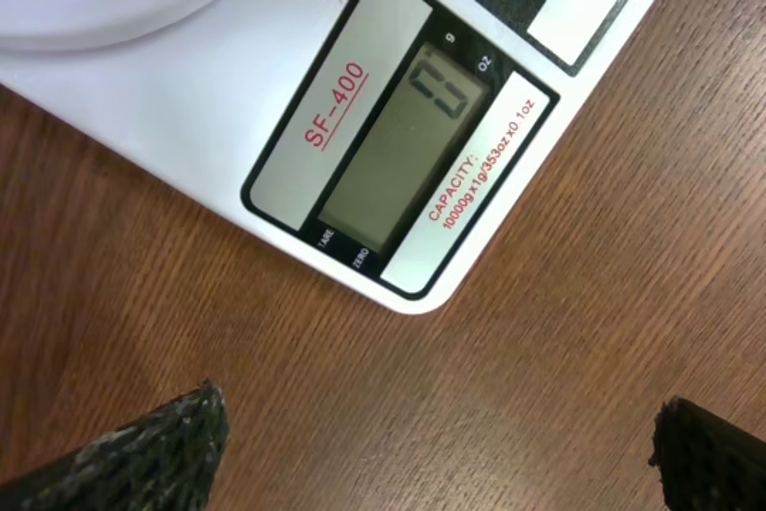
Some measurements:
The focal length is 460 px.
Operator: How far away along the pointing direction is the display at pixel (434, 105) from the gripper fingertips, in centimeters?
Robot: Roughly 5.1 cm ahead of the tips.
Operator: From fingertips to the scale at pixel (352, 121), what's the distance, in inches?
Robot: Approximately 2.9 in.
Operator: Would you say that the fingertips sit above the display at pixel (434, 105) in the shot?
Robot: Nope.
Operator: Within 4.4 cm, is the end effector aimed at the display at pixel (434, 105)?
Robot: Nope
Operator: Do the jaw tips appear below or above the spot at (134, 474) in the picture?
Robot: In the picture, the jaw tips are above the spot at (134, 474).
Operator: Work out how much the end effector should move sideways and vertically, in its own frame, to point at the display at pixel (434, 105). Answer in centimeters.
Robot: It's 0.3 cm to the left and 5.5 cm up.
